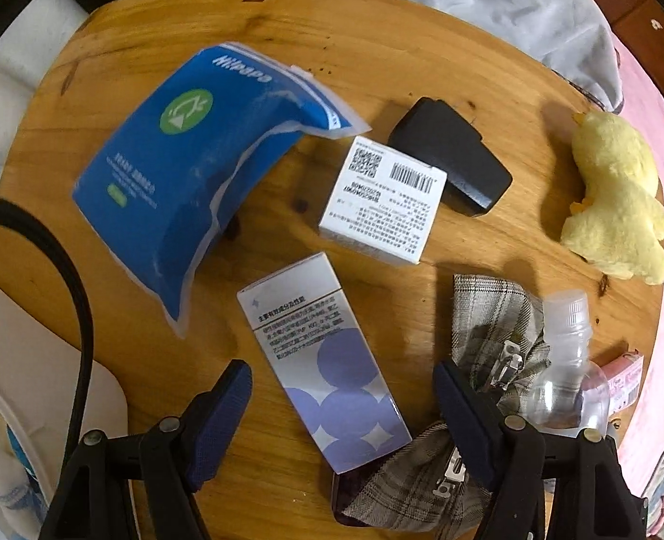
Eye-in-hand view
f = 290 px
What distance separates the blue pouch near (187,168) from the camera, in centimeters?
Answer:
8.9
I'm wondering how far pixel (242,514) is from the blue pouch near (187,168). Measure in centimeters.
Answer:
18.7
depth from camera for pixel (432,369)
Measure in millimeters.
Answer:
134
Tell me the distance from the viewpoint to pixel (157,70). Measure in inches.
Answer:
5.4
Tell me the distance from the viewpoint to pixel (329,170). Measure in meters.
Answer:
0.136
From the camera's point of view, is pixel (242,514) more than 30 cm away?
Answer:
No.
